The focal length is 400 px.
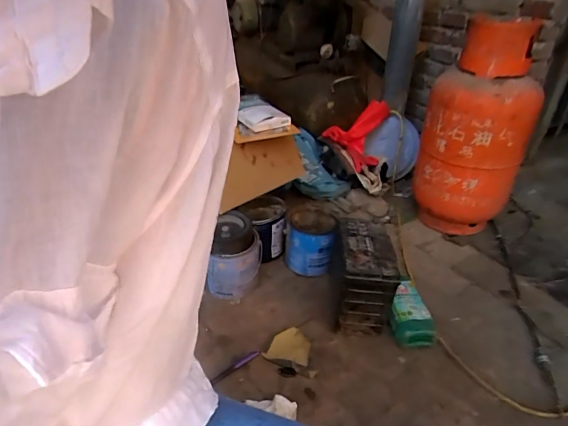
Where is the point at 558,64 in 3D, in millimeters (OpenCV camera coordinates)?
(996, -537, 1447)

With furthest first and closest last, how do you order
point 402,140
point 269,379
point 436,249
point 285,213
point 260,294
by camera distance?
point 402,140, point 436,249, point 285,213, point 260,294, point 269,379

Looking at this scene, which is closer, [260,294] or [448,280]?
[260,294]

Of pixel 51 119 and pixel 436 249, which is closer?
pixel 51 119

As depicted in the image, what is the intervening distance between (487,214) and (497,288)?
262mm

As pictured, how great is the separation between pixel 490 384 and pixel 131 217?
95.5 centimetres

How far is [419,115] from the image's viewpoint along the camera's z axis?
1.865 m

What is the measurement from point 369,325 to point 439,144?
616mm

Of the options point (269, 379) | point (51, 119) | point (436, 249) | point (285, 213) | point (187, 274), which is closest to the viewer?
point (51, 119)

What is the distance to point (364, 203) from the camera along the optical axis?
1.531 m

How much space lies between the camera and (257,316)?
1014 millimetres

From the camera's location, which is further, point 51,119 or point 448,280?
point 448,280

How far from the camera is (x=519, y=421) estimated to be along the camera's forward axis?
811mm

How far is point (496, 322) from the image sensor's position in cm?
103.3

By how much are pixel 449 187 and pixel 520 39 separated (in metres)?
0.456

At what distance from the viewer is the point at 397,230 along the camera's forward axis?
1.355 meters

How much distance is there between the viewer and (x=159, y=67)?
0.648 ft

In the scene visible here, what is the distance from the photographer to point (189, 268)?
250 mm

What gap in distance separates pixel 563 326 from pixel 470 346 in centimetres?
32.9

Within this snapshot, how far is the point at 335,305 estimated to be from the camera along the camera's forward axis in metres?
1.088

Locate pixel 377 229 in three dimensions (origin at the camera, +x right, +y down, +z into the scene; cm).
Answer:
(25.3, 4.5, 107.7)

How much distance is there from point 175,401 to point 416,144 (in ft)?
5.261

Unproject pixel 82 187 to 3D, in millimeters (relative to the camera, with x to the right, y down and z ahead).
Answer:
(-90, -11, 178)
